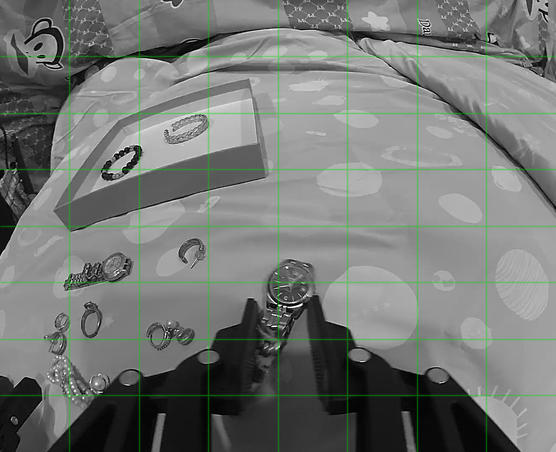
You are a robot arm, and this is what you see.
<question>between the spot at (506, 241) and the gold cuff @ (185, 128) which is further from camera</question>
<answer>the gold cuff @ (185, 128)</answer>
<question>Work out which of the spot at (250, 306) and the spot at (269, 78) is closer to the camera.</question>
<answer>the spot at (250, 306)</answer>
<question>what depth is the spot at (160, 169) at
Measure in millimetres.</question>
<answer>178 mm</answer>
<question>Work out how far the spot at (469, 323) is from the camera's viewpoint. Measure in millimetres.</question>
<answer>99 mm</answer>
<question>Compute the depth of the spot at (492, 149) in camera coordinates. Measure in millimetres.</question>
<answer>199 mm</answer>
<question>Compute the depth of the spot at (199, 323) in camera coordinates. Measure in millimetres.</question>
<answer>124 mm</answer>
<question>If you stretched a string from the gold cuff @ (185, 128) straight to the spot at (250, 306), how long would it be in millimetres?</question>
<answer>264 mm</answer>
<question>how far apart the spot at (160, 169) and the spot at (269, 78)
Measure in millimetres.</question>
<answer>309 mm</answer>
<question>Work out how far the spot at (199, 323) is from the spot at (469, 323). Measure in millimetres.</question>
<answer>139 mm</answer>
